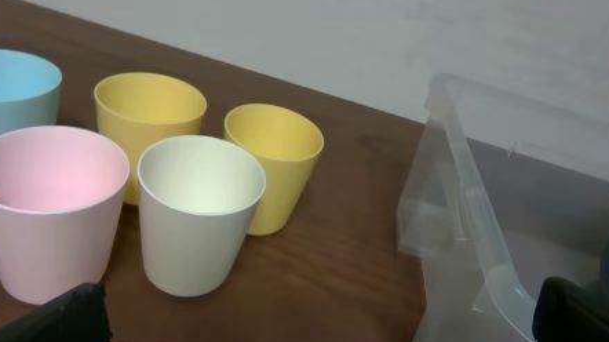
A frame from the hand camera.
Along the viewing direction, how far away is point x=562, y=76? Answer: Point x=562, y=76 lies at roughly 56 cm from the camera.
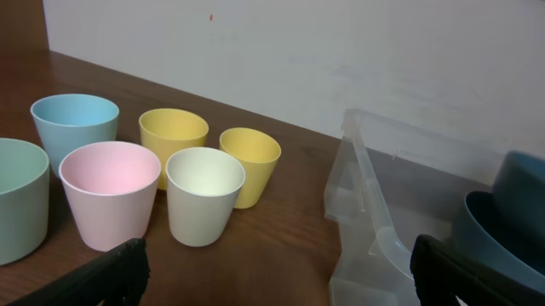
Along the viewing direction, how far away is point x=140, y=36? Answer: Point x=140, y=36 lies at roughly 59 cm from the camera.
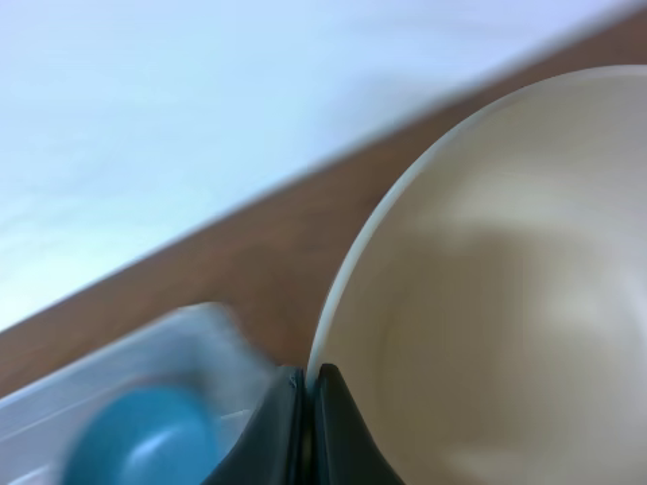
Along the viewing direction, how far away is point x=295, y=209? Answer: Point x=295, y=209 lies at roughly 49 cm from the camera.
